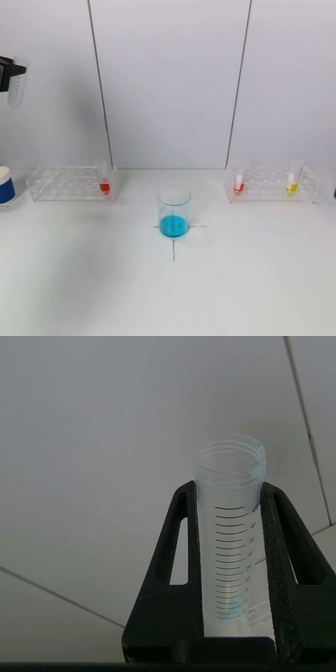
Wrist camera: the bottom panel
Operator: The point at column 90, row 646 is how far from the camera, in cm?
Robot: About 60.3 cm.
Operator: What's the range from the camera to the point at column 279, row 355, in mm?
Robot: About 257 mm.
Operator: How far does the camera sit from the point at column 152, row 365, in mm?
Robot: About 248 mm.
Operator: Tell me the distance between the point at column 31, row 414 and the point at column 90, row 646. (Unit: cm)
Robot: About 48.9 cm.
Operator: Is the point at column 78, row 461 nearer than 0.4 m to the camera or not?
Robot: Yes.
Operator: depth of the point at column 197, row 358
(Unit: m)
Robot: About 0.248 m.
